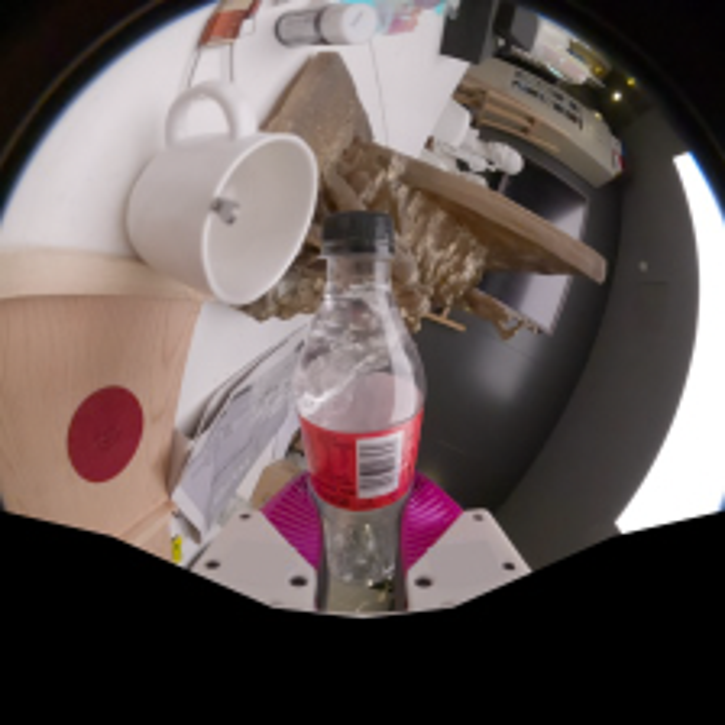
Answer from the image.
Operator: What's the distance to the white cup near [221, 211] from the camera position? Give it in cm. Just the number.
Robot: 7.8
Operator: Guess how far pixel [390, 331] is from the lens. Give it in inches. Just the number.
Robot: 3.5
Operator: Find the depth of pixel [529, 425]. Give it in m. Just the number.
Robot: 2.254
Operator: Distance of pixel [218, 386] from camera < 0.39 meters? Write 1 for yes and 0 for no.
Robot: 1
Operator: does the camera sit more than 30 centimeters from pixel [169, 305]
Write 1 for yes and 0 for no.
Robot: 0
